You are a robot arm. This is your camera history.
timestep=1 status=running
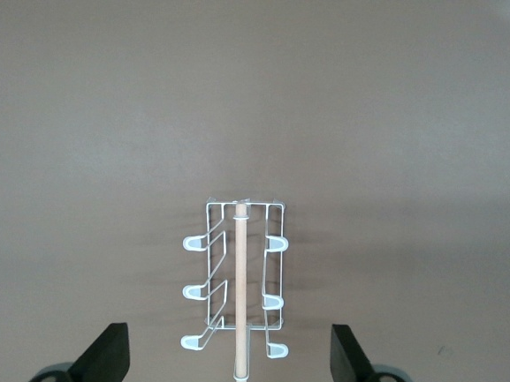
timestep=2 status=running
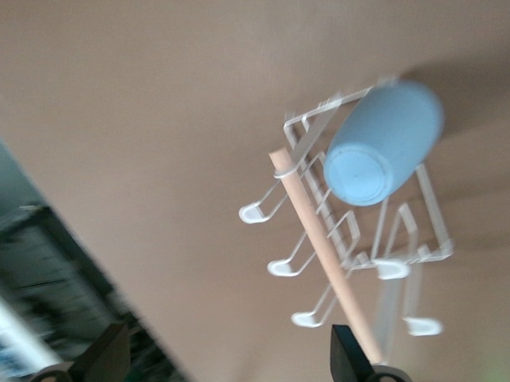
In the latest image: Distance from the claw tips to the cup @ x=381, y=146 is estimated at 164mm.
